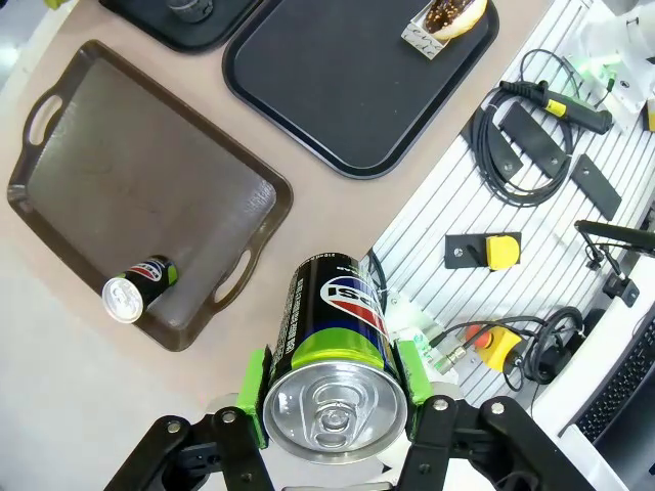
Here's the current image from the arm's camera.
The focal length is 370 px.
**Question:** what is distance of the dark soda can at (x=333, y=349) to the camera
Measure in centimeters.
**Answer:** I'd estimate 11.2 centimeters.

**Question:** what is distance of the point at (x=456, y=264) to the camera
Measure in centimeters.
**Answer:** I'd estimate 62.5 centimeters.

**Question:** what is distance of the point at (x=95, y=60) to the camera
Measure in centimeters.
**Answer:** I'd estimate 40.9 centimeters.

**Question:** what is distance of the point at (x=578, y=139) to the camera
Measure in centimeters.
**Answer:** I'd estimate 60.4 centimeters.

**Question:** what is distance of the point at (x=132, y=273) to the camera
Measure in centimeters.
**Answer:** I'd estimate 37.5 centimeters.

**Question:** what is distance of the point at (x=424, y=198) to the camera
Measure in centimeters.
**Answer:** I'd estimate 62.0 centimeters.

